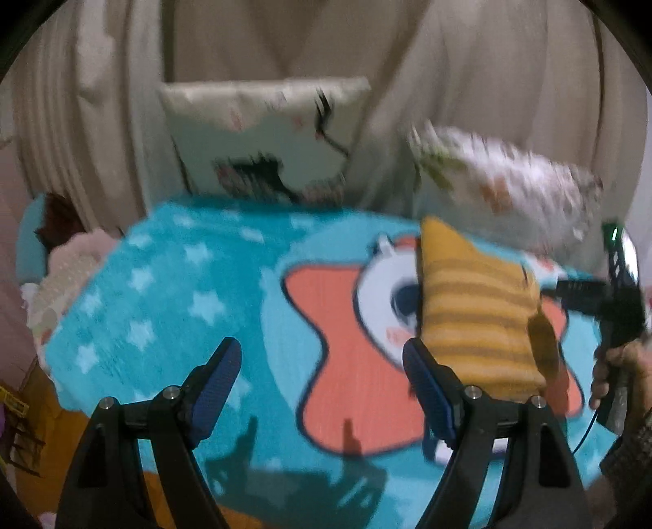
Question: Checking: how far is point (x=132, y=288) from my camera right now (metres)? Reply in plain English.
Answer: It's 0.325 meters away.

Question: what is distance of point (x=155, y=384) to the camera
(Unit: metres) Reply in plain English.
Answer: Depth: 0.226 meters.

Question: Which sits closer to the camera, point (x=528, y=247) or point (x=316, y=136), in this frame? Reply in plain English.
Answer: The closer one is point (x=316, y=136).

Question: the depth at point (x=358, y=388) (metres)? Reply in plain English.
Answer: 0.248 meters from the camera.

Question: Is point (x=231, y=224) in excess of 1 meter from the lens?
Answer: No.

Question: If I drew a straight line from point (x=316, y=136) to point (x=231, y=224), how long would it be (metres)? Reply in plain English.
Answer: roughly 0.224 meters

